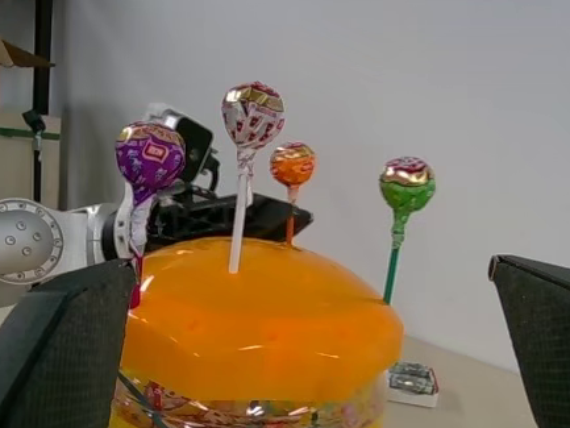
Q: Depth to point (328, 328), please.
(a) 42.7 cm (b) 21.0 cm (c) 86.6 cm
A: (b) 21.0 cm
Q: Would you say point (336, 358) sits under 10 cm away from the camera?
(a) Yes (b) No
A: (b) No
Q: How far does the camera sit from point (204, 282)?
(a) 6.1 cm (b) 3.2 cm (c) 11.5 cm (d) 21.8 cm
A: (d) 21.8 cm
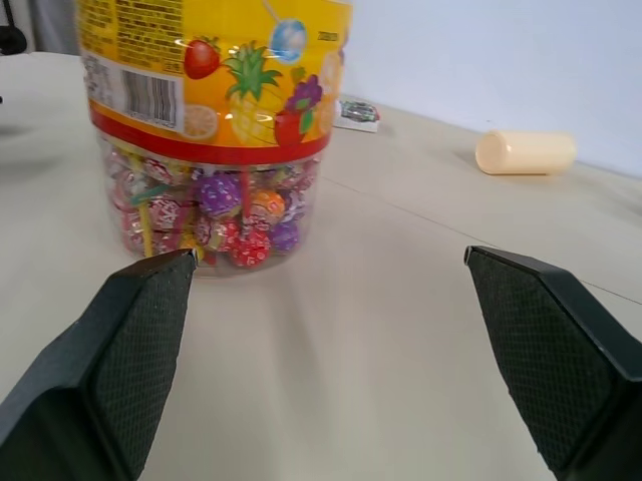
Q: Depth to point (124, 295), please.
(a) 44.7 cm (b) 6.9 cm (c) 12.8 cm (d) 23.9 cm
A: (b) 6.9 cm
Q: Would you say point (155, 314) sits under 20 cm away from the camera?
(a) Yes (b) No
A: (a) Yes
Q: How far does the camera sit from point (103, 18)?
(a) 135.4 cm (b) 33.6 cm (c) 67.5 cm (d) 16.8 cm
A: (d) 16.8 cm
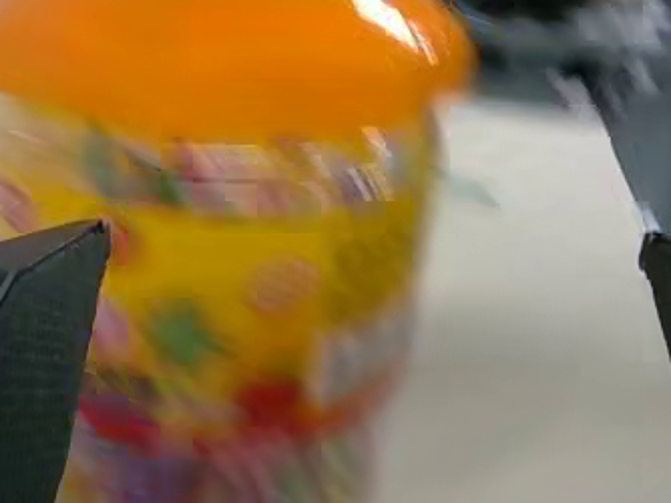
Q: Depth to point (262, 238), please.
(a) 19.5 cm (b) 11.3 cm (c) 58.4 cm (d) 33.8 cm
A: (a) 19.5 cm
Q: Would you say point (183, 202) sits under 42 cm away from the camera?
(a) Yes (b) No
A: (a) Yes
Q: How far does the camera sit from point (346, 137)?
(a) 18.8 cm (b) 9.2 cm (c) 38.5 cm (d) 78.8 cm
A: (a) 18.8 cm
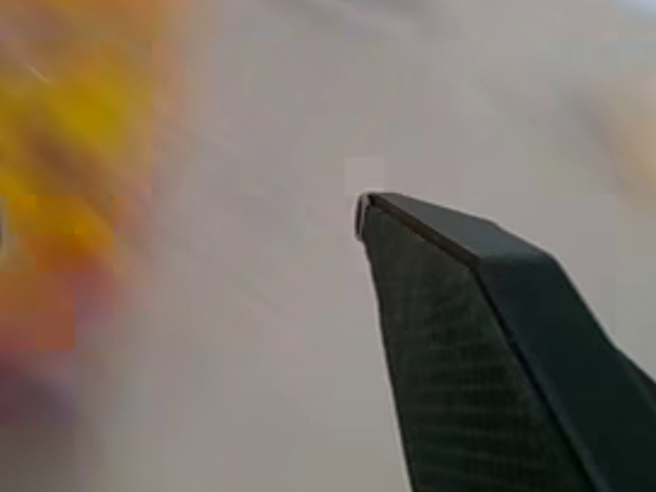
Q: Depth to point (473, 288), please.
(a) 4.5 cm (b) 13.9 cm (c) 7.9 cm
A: (c) 7.9 cm
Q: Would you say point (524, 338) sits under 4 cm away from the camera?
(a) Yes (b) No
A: (b) No
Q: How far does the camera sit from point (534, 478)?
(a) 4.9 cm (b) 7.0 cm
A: (b) 7.0 cm
